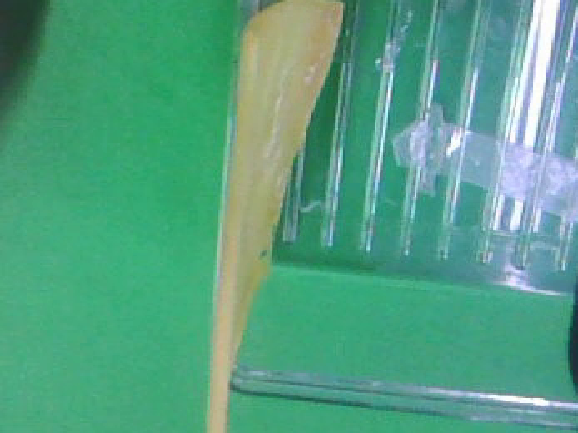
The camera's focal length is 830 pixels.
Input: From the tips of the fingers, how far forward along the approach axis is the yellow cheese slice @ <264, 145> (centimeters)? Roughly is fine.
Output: 7 centimeters
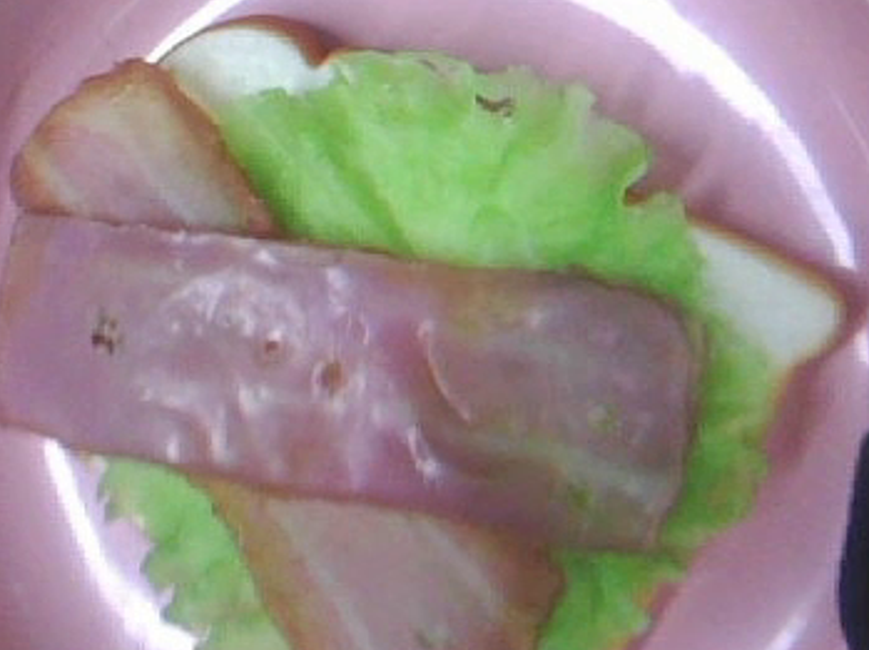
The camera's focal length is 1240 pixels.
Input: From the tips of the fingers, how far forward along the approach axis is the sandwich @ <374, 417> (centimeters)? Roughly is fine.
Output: 8 centimeters
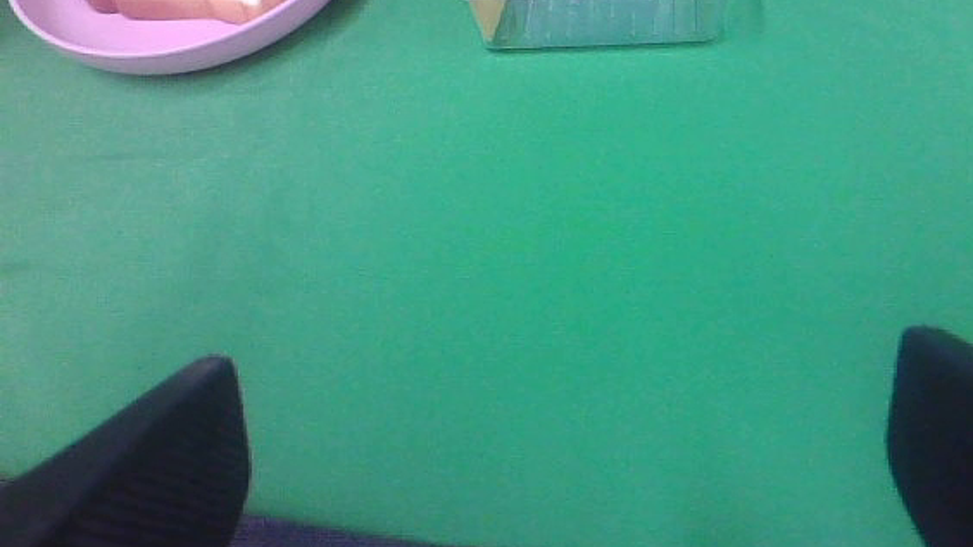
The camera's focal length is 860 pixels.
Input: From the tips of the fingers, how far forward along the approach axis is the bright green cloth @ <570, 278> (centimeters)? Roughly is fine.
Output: 23 centimeters
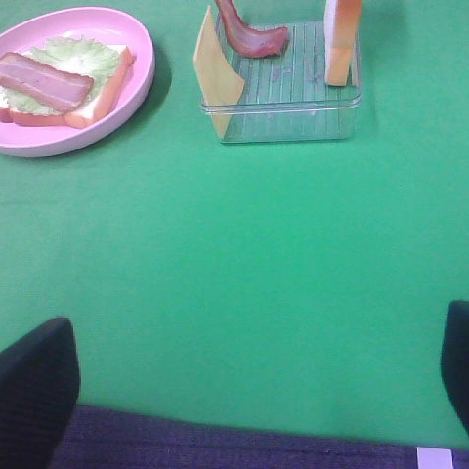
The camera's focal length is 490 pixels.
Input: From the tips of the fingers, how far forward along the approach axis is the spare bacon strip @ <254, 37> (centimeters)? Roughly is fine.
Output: 44 centimeters
